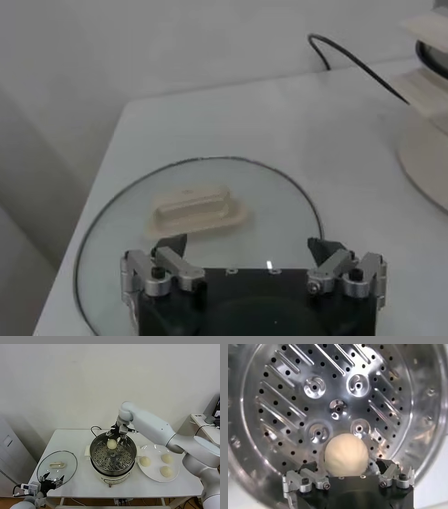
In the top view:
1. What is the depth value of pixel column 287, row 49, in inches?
That's 23.7 inches.
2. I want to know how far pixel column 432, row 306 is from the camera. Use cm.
Pixel column 432, row 306 sits about 24.6 centimetres away.
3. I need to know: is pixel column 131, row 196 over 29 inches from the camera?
no
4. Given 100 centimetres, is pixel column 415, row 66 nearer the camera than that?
yes
